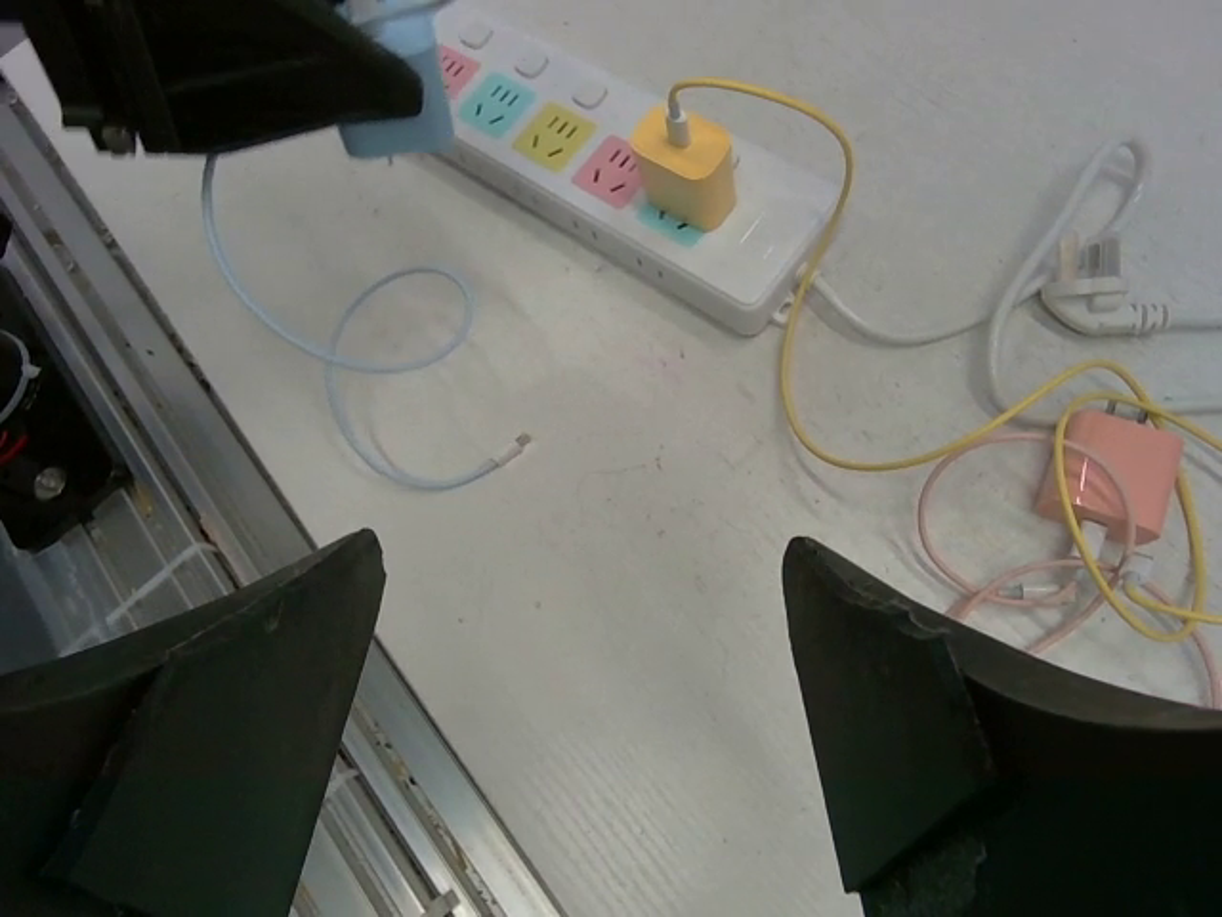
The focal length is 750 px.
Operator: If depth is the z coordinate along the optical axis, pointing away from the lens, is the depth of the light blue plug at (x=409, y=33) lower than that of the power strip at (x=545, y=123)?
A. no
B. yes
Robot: B.
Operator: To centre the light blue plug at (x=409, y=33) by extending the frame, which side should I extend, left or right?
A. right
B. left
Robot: B.
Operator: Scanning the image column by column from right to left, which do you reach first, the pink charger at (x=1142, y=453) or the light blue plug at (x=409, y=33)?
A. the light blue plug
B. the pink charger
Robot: B.
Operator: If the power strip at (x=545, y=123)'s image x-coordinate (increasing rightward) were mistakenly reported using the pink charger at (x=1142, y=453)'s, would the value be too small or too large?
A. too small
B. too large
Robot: B.
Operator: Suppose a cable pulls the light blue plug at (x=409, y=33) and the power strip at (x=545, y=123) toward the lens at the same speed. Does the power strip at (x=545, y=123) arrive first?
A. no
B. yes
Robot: A.
